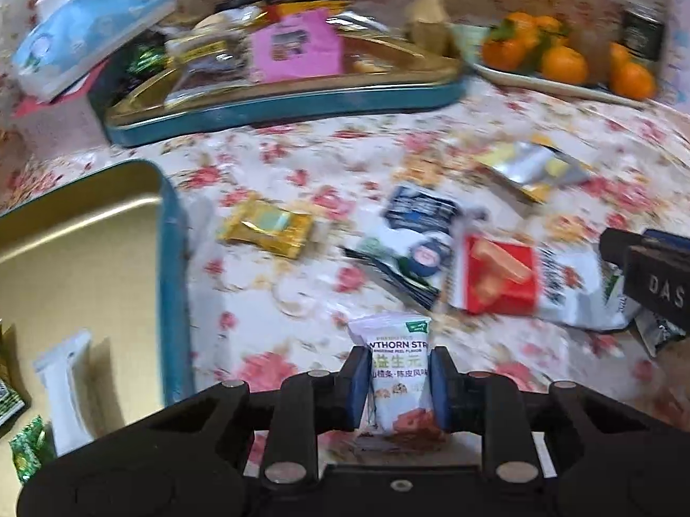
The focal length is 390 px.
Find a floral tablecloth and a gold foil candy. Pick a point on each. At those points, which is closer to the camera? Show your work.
Floral tablecloth: at (304, 174), depth: about 23.1 cm
Gold foil candy: at (267, 226), depth: about 19.3 cm
Compare the depths: 19.3 < 23.1
Closer: gold foil candy
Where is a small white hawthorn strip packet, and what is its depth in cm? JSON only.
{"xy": [399, 370], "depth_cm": 14.0}
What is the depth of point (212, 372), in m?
0.16
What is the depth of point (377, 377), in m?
0.14
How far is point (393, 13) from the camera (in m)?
0.29
